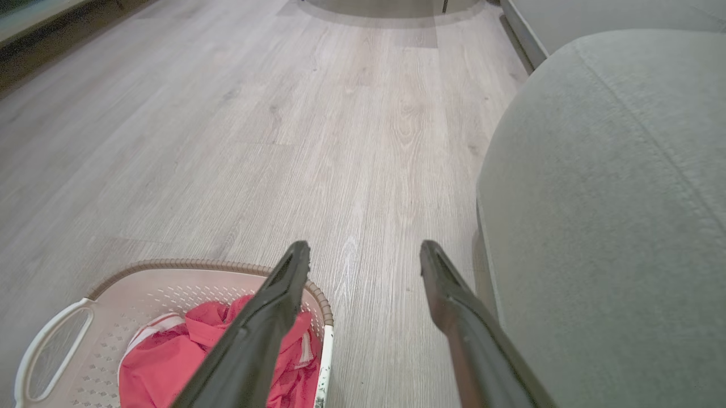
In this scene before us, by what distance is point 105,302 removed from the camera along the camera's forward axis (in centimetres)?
32.4

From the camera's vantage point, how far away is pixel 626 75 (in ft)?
0.734

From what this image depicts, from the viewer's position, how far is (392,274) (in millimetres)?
482

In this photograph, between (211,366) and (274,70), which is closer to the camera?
(211,366)

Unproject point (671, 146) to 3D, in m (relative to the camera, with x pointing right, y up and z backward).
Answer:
(0.201, 0.037, -0.175)

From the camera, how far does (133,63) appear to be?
3.433ft

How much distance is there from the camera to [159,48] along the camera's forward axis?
112.4 centimetres

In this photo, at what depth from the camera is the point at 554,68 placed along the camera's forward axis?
29.5cm

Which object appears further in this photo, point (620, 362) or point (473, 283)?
point (473, 283)

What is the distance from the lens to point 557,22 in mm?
736

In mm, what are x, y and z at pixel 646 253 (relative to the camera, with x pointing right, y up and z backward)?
(173, -30, -165)

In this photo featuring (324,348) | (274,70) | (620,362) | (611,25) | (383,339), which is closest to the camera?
(620,362)

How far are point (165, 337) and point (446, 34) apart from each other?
128.8 cm

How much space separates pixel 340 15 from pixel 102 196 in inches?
46.68

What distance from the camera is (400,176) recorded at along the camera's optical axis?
62.8 cm

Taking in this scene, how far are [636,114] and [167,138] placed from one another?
0.912 metres

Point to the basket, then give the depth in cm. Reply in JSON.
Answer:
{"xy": [188, 264], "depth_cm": 34.8}

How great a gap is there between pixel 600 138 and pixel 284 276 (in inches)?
10.11
